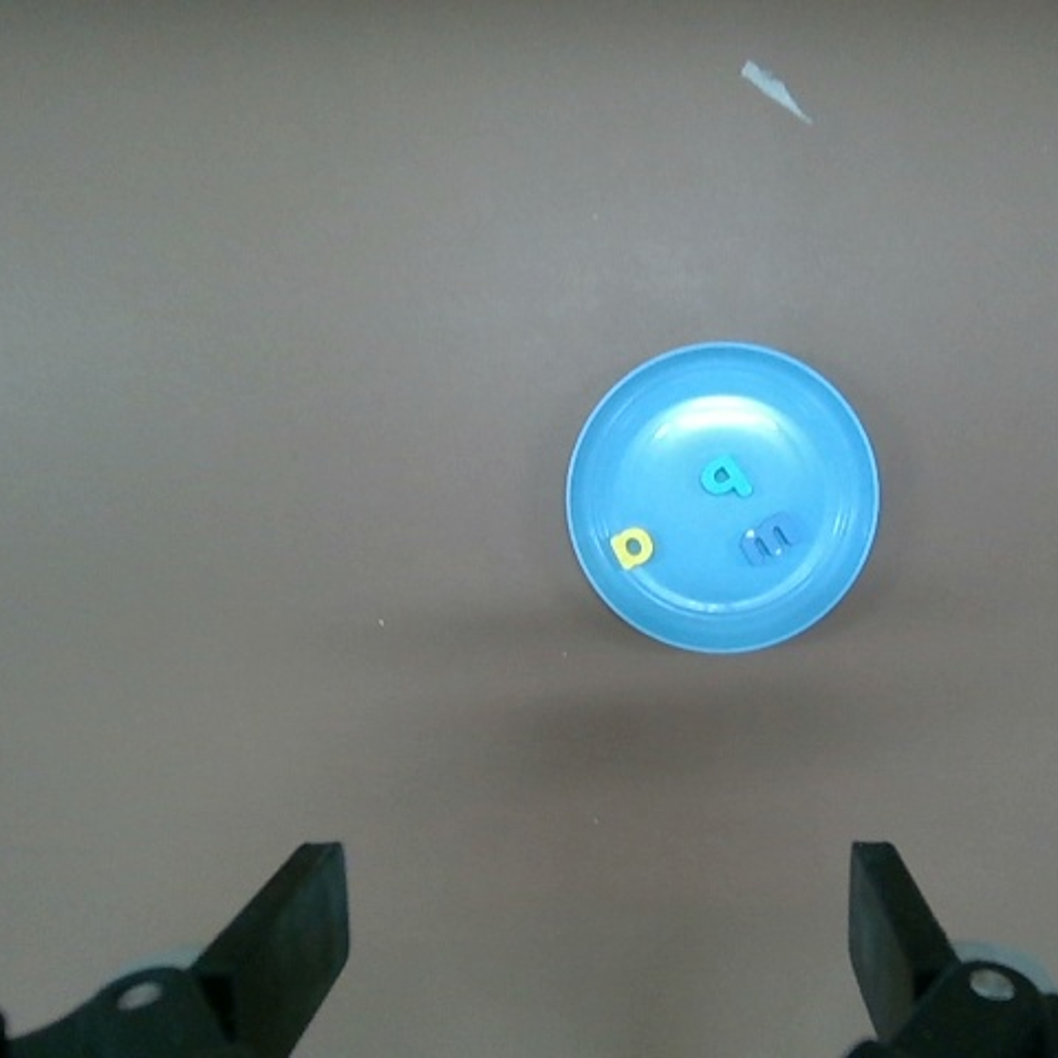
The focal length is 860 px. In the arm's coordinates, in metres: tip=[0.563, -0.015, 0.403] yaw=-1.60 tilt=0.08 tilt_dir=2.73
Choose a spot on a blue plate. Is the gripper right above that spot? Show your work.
Blue plate: at (724, 497)
Going straight down, the gripper lands at: (657, 536)
Gap right in the image ≈ 0.044 m
Gap up in the image ≈ 0.024 m
Image right, in the arm's axes = (cos(yaw), sin(yaw)) = (cos(-1.60), sin(-1.60)) = (-0.029, -1.000)
Image up, in the arm's axes = (-sin(yaw), cos(yaw)) = (1.000, -0.029)
Move = gap right × image right + gap up × image up = 0.044 × (-0.029, -1.000) + 0.024 × (1.000, -0.029) = (0.023, -0.045) m
Goal = tip + move = (0.563, -0.015) + (0.023, -0.045) = (0.586, -0.060) m
Length of the move = √(0.023² + (-0.045)²) = 0.051 m
Lined up (within 0.02 m)? 0.051 ≥ 0.02, so no
